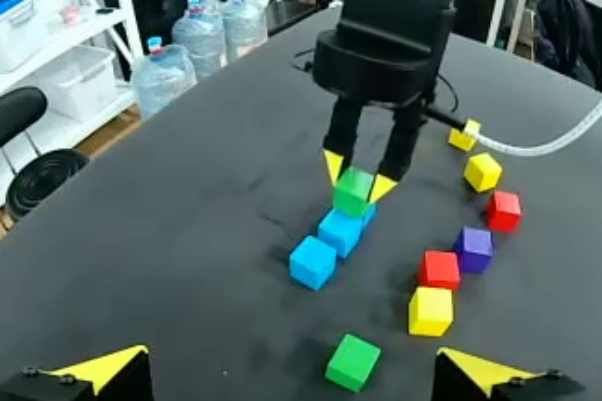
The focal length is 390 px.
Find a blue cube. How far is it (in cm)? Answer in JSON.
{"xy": [313, 262], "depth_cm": 32.9}
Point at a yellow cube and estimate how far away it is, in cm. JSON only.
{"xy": [431, 305], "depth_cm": 29.7}
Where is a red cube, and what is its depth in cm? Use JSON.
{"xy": [441, 266], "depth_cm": 32.2}
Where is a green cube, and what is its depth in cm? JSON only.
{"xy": [353, 361], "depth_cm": 27.0}
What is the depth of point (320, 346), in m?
0.308
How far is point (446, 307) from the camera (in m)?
0.294
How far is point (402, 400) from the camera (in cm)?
27.3
